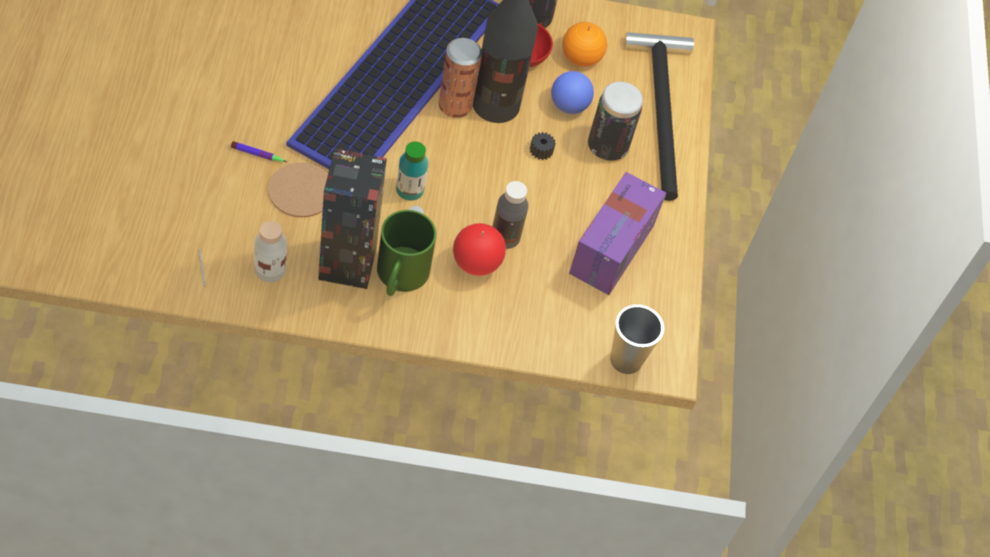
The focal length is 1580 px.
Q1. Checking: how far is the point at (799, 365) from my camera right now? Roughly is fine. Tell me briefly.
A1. Approximately 2.6 meters.

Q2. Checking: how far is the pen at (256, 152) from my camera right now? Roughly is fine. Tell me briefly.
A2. Approximately 2.3 meters.

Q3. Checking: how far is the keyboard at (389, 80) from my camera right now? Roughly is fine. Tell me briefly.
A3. Approximately 2.4 meters.

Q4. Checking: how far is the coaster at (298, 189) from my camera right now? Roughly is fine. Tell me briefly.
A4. Approximately 2.3 meters.

